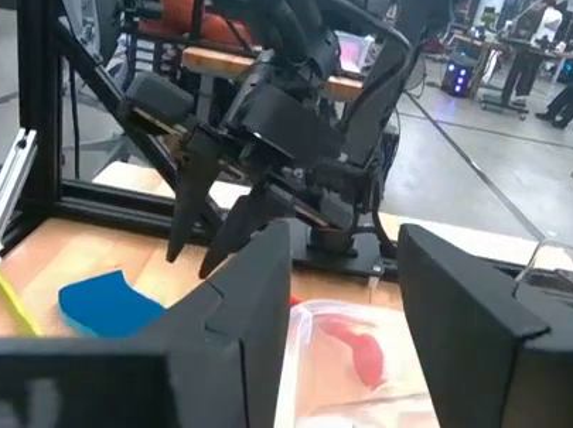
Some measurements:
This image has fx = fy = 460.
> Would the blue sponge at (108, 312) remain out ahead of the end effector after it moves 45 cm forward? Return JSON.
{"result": false}
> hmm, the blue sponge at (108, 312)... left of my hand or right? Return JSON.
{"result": "left"}
